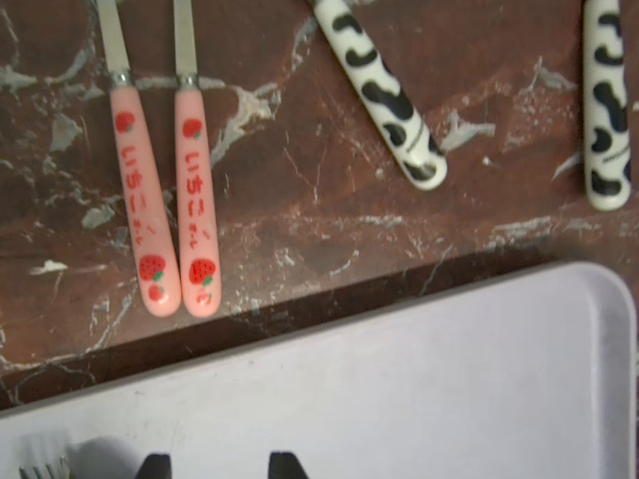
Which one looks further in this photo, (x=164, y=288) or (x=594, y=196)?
(x=594, y=196)

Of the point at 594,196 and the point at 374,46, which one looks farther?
the point at 594,196

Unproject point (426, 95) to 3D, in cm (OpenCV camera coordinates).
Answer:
(4.2, -5.6, 18.5)

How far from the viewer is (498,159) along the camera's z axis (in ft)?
0.666

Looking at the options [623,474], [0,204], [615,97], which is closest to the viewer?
[0,204]

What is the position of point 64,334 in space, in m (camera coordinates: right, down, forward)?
(-0.104, 0.037, 0.146)

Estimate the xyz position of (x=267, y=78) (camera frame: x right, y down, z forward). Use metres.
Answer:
(-0.022, -0.059, 0.160)

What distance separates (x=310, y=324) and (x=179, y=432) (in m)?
0.073

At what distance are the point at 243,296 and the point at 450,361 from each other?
103 mm

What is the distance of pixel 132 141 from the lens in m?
0.134

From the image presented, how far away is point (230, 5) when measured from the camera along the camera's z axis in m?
0.150

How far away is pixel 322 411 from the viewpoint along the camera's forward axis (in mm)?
191

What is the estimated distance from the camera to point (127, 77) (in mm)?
132

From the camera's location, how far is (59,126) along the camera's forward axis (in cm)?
13.3

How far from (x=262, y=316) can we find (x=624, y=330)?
0.168 m

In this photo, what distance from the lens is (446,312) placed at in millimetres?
204

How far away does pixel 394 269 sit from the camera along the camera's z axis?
0.195m

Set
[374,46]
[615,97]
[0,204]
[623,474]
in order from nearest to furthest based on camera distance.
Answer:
[0,204] < [374,46] < [615,97] < [623,474]

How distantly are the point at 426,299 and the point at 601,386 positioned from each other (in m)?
0.113

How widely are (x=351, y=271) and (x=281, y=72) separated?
0.276 feet

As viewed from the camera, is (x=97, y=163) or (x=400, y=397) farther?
(x=400, y=397)

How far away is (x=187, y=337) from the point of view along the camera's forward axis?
0.543ft

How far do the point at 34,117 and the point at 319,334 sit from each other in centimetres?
13.6
